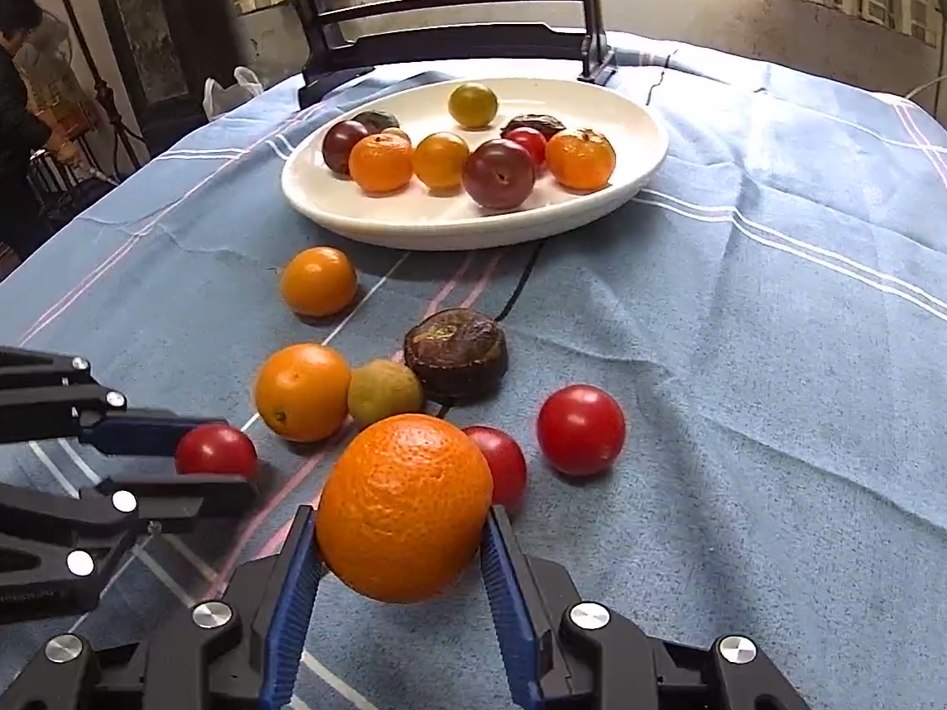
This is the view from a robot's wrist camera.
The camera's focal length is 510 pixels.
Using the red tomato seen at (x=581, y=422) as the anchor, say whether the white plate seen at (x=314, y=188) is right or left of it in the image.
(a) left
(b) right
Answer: (a) left
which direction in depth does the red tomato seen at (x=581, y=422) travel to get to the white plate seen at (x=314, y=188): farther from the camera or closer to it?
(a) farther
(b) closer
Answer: (a) farther
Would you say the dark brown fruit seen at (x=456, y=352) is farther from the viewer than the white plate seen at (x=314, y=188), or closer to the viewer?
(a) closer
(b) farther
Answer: (a) closer
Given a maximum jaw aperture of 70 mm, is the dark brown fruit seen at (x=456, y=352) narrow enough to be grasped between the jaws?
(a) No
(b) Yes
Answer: (b) Yes
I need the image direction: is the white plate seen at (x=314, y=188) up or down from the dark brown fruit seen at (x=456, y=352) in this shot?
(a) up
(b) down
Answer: (a) up
